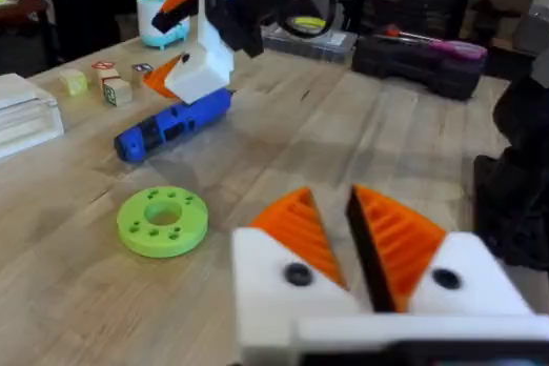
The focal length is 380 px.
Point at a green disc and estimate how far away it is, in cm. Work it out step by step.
Pixel: (162, 218)
Opposite edges: (117, 221), (207, 221)
Size in the image = 207 - 117 = 90 px
Physical size ≈ 8.6 cm
Depth = focal length · physical size / size in the image = 380 · 8.6 / 90 = 36.3 cm
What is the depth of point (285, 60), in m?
0.810
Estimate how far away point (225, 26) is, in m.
0.346
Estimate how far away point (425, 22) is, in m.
1.572
